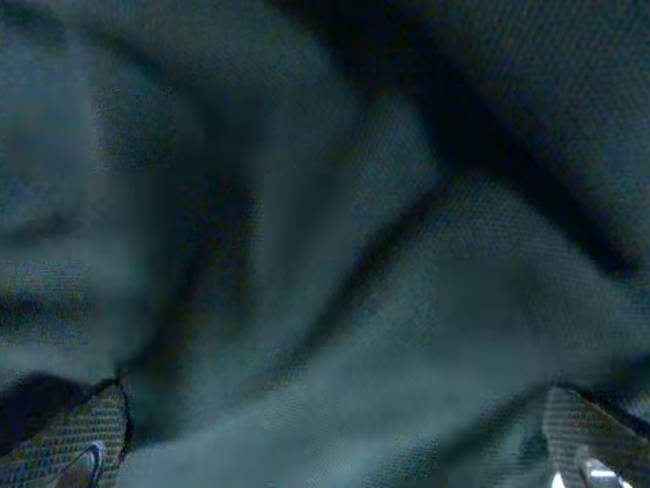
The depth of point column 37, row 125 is 90 mm.
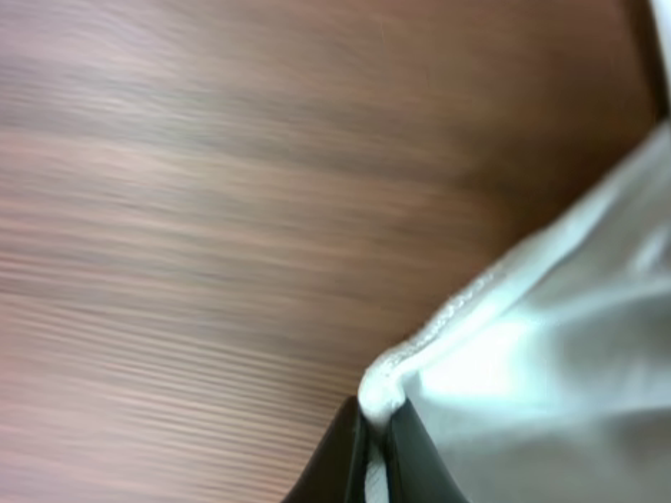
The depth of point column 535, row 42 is 90 mm.
